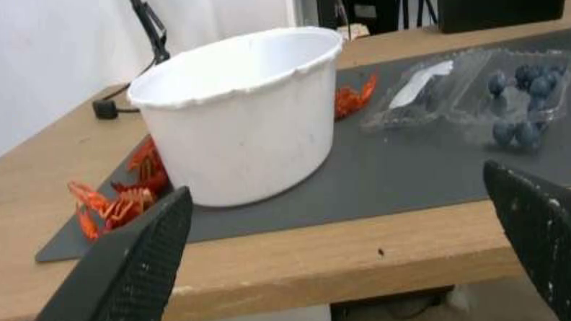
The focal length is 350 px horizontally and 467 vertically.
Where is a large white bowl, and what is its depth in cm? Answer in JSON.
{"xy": [242, 109], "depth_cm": 29.2}
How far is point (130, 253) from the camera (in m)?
0.08
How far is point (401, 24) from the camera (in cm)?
259.3
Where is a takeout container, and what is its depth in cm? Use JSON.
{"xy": [523, 97], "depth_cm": 42.5}
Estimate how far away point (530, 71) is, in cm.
43.3
